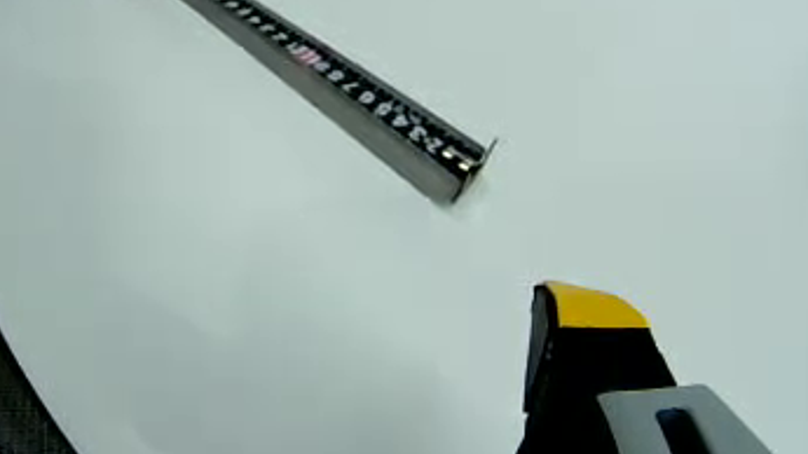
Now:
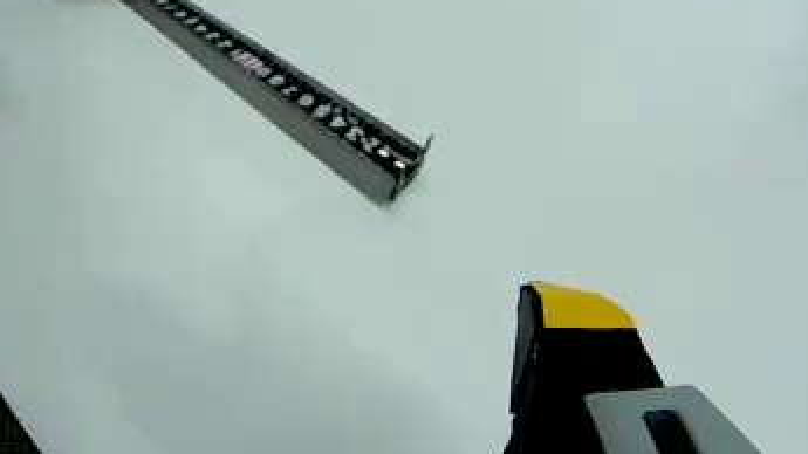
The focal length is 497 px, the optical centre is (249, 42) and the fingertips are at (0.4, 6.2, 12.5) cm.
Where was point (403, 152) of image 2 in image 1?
[467, 154]
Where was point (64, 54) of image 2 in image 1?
[106, 42]
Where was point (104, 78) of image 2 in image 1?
[148, 67]
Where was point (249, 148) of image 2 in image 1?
[301, 143]
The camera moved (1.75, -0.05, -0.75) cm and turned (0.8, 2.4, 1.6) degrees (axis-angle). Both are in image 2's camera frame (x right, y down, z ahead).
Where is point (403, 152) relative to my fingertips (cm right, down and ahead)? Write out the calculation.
Same point in image 1: (467, 154)
Lens distortion: too large to triangulate
Estimated depth ≈ 20.4 cm
Right of the camera ≈ 6.7 cm
Down from the camera ≈ 4.8 cm
From the fingertips = (right, down, depth) - fingertips = (6.7, 4.8, 20.4) - (0.4, 6.2, 12.5) = (6.3, -1.4, 7.9) cm
Would the fingertips close on that exact spot? no
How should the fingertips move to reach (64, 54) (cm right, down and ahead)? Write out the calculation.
Same point in image 1: (106, 42)
Lens distortion: too large to triangulate
Estimated depth ≈ 27.1 cm
Right of the camera ≈ -10.6 cm
Down from the camera ≈ 0.7 cm
From the fingertips = (right, down, depth) - fingertips = (-10.6, 0.7, 27.1) - (0.4, 6.2, 12.5) = (-11.0, -5.5, 14.6) cm
Would the fingertips close on that exact spot? no
